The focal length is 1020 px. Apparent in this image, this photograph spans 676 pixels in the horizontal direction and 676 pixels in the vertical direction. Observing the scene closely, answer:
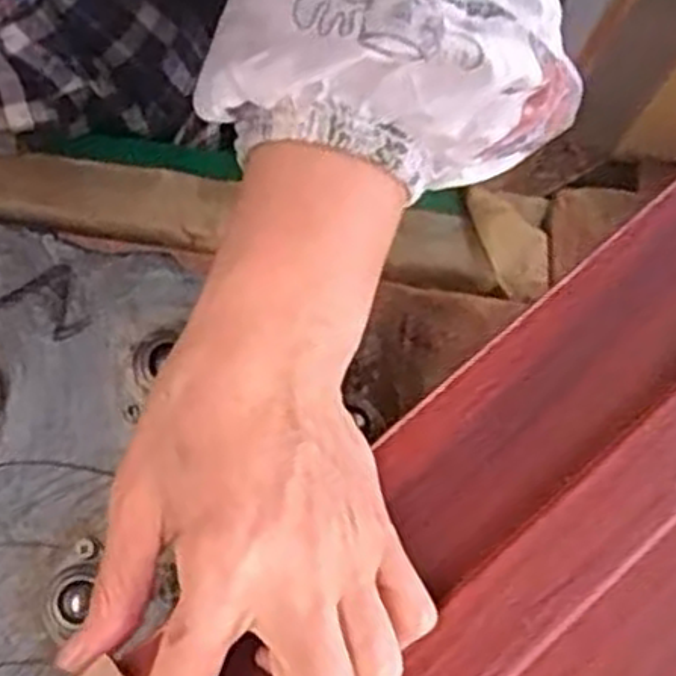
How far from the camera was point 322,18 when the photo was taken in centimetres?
28.8

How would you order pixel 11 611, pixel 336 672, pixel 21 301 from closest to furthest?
pixel 336 672 → pixel 11 611 → pixel 21 301

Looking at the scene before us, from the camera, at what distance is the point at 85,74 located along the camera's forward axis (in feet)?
1.305

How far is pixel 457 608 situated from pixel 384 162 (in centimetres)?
13.8

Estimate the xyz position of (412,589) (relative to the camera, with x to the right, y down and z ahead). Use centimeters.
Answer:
(2.2, 7.4, 30.0)

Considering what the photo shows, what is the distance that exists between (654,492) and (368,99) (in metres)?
0.153

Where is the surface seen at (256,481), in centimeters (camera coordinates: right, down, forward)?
(-2.3, 4.0, 28.1)

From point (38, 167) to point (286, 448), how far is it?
0.194 metres

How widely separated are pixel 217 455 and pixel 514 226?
0.621ft

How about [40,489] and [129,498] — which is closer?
[129,498]

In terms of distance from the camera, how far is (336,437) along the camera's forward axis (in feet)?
1.014

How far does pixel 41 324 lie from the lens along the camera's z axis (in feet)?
1.253

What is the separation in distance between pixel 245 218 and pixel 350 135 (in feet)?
0.130

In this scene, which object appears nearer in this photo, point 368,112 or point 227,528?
point 227,528

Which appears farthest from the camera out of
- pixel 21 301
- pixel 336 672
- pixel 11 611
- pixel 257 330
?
pixel 21 301

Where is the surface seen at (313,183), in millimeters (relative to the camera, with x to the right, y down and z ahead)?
(-7, -45, 307)

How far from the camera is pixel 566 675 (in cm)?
32.1

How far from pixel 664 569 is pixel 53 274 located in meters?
0.243

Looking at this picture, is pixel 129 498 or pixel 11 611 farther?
pixel 11 611

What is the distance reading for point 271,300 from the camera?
0.994 ft

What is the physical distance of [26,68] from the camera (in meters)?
0.387

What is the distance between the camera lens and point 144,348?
0.365 m

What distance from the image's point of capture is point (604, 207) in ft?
1.362
